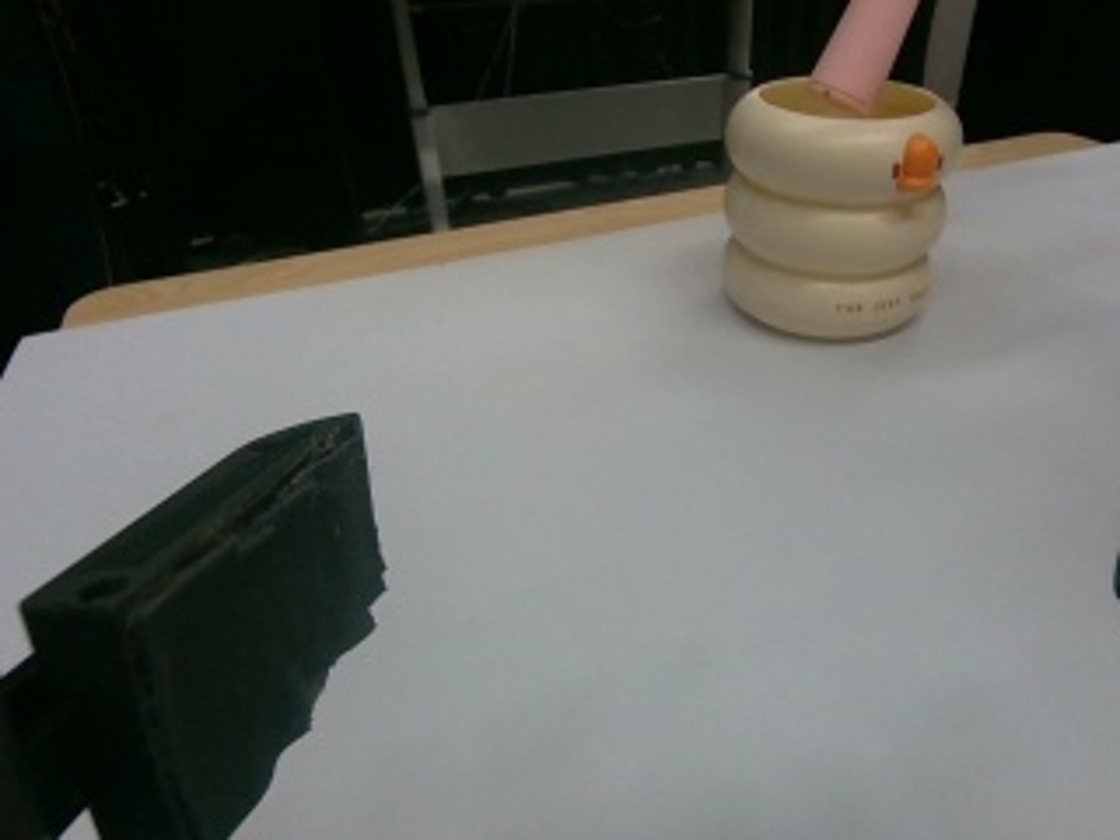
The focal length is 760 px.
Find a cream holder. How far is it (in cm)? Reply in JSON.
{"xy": [838, 211], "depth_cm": 32.0}
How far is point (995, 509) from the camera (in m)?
0.265
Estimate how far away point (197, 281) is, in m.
0.459
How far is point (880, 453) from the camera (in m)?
0.290
